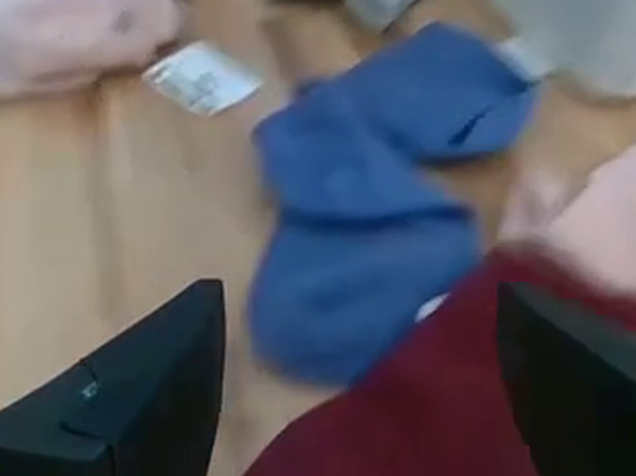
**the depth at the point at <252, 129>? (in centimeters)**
28.6 centimeters.

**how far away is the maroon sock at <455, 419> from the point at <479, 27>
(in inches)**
10.2 inches.

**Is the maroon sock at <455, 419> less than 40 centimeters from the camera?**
Yep.

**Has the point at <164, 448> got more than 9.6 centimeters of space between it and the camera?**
Nope.

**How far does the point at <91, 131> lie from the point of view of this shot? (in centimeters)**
30.2 centimeters.

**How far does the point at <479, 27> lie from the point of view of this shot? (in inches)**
15.1 inches.

